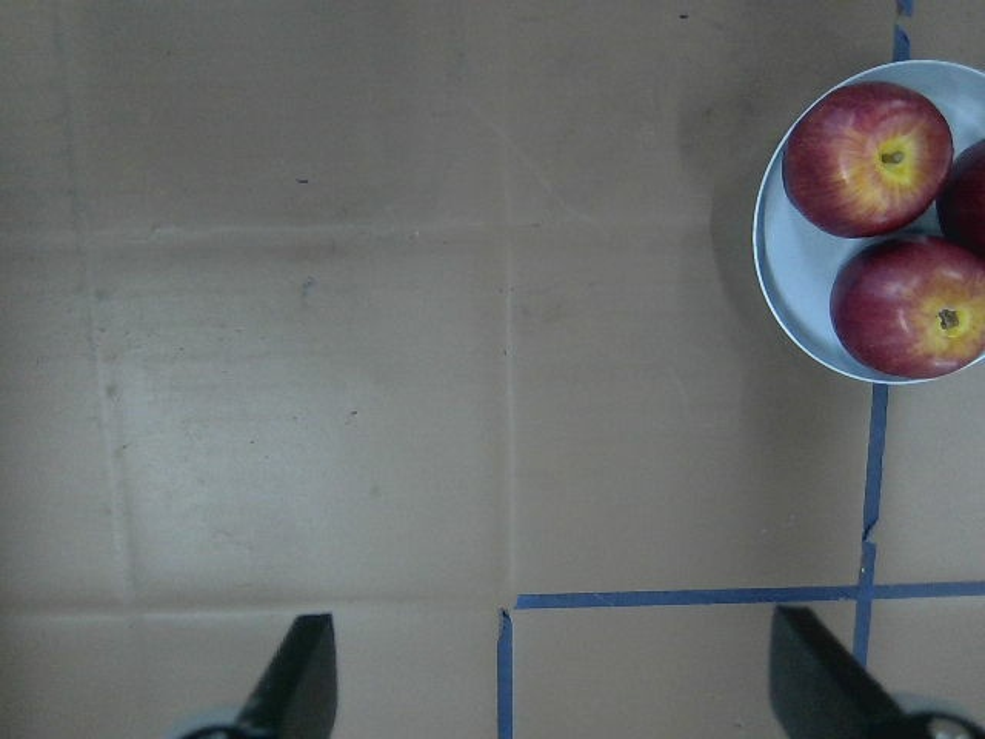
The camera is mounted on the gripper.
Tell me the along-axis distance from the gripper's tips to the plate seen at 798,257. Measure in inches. Approx. 10.8 inches
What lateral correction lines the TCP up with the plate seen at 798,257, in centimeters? 16.4 centimeters to the right
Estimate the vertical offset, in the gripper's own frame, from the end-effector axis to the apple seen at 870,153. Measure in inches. 5.7 inches up
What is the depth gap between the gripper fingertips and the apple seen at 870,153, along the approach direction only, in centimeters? Approx. 20.9 centimeters
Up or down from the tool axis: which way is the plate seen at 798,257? Up
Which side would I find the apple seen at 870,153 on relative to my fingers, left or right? Right
